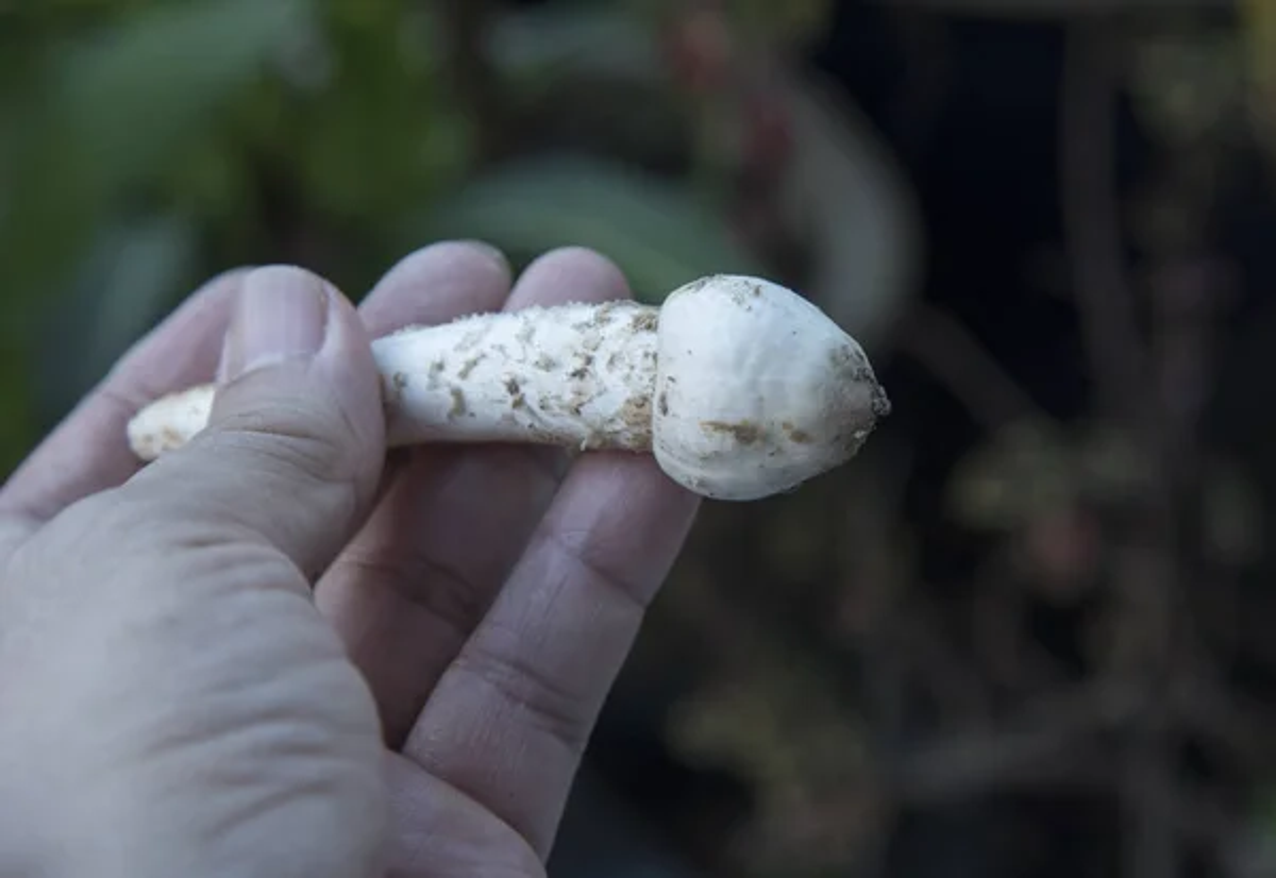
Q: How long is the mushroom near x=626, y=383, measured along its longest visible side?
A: I'd guess 12.5 cm.
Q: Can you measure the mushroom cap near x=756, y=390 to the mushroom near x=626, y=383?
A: Close to 3.0 cm.
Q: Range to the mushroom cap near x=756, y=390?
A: That's 32.3 cm.
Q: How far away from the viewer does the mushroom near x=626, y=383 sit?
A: Around 34.4 cm.
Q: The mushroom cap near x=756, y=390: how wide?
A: Roughly 3.7 cm.
